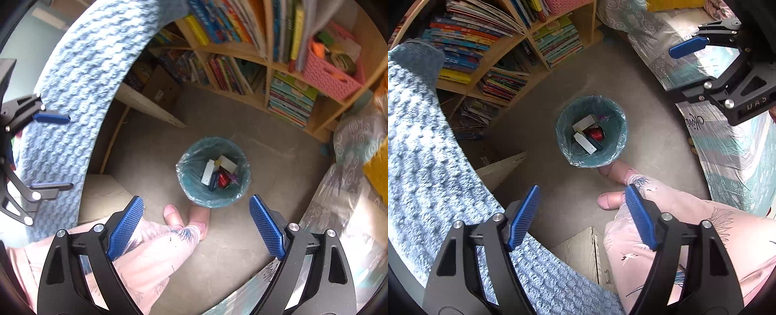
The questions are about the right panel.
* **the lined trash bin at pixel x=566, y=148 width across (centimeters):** 24
